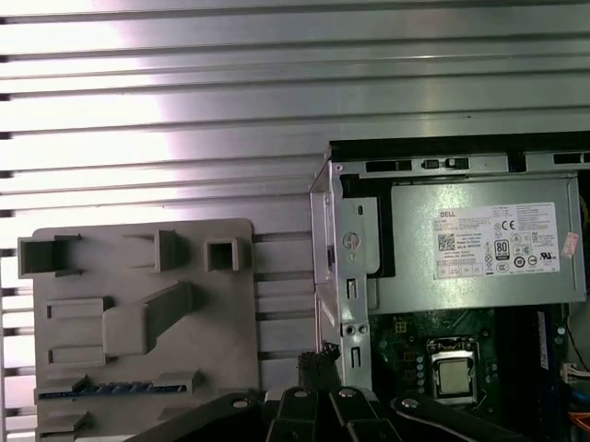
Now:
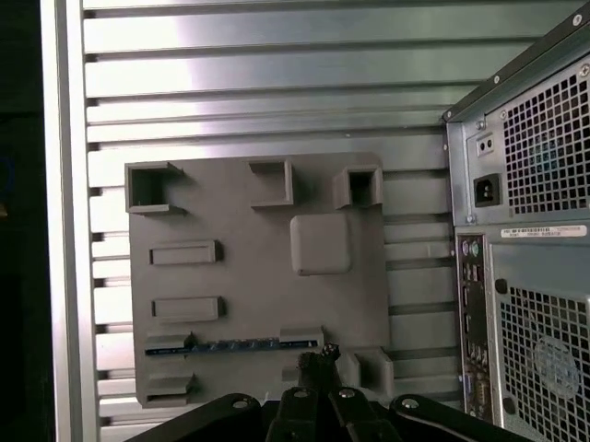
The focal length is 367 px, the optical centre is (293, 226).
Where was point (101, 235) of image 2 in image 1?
[14, 289]
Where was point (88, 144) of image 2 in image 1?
[0, 211]
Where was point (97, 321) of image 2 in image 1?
[6, 366]
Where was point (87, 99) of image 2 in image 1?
[1, 172]
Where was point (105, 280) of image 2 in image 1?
[16, 329]
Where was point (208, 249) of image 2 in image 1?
[98, 305]
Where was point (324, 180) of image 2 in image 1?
[202, 243]
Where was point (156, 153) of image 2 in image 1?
[59, 219]
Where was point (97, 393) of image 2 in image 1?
[5, 428]
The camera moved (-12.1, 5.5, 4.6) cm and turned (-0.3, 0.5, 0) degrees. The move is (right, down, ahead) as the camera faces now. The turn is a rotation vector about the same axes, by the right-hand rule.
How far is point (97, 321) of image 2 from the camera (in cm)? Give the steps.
Match in image 1: (6, 366)
Lens distortion: small
Without the rotation = (6, 366) rotated by (0.3, -0.5, 0) degrees = (1, 365)
Parallax in x = 1 - 97 = -96 px
Pixels from centre = 1 - 293 = -292 px
Depth = (focal length · move right - pixels from centre · move ahead) / parallax = (367 · (-12.1) - (-292) · 4.6) / (-96) = (-4440.7 - (-1343.2)) / (-96) = -3097.5 / (-96) = 32.3 cm
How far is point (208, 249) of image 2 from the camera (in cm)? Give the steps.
Match in image 1: (98, 305)
Lens distortion: small
Without the rotation = (98, 305) rotated by (0.3, -0.5, 0) degrees = (94, 303)
Parallax in x = 94 - 208 = -114 px
Pixels from centre = 94 - 293 = -199 px
Depth = (focal length · move right - pixels from centre · move ahead) / parallax = (367 · (-12.1) - (-199) · 4.6) / (-114) = (-4440.7 - (-915.4)) / (-114) = -3525.3 / (-114) = 30.9 cm
